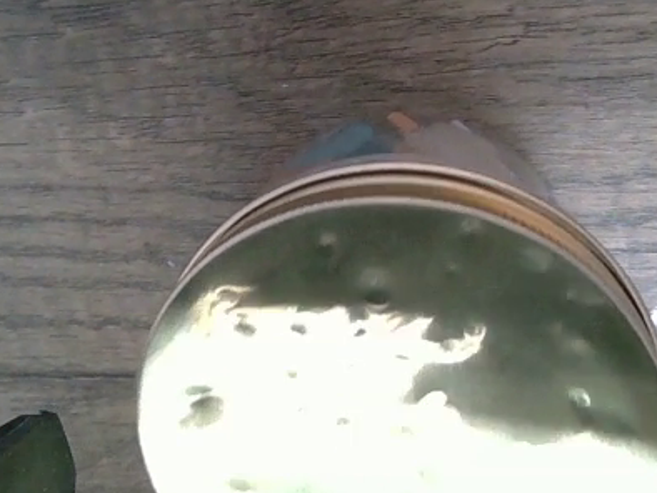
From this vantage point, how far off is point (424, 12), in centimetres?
It's about 14.2 cm away.
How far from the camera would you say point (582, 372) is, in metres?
The depth is 0.092 m.
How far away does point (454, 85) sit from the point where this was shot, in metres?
Roughly 0.148 m from the viewpoint.
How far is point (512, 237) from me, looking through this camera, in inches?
3.4 in or so.
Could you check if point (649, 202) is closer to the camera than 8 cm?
No.
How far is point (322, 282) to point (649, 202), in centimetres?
They're about 10.0 cm apart.
